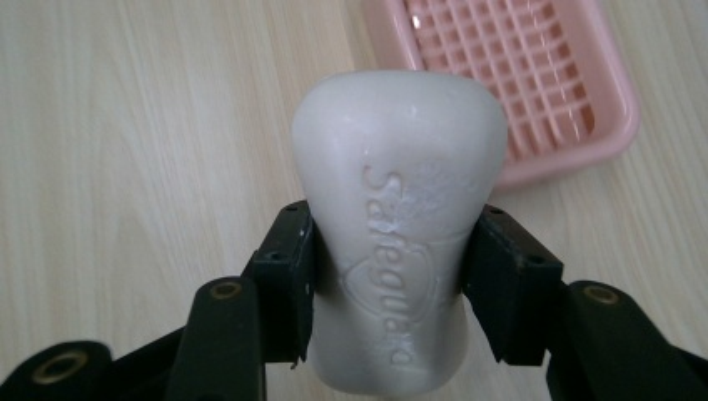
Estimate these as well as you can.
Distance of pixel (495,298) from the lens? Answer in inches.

~3.0 inches

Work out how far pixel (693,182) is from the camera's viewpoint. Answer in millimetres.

~170 millimetres

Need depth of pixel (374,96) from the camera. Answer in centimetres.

~7.4 centimetres

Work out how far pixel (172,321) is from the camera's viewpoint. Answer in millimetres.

~152 millimetres

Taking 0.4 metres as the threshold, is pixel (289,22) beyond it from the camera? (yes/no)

No

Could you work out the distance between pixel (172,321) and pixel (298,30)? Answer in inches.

~5.6 inches

